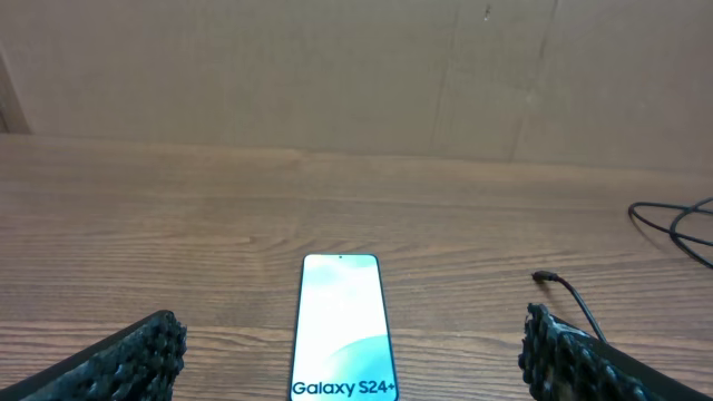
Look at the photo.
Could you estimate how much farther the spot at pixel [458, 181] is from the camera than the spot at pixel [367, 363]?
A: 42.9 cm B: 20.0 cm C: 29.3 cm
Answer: C: 29.3 cm
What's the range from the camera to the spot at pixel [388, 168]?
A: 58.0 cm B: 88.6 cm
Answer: A: 58.0 cm
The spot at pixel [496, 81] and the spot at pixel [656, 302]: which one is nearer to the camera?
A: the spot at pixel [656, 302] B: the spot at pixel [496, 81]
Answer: A: the spot at pixel [656, 302]
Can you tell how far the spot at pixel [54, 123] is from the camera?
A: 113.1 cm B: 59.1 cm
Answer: B: 59.1 cm
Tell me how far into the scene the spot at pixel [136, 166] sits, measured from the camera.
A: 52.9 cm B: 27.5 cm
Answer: A: 52.9 cm
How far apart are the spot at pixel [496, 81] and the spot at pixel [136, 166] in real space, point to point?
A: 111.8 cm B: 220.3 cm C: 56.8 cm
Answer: C: 56.8 cm
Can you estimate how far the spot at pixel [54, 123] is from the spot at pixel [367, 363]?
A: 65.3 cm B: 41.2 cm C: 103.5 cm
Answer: A: 65.3 cm
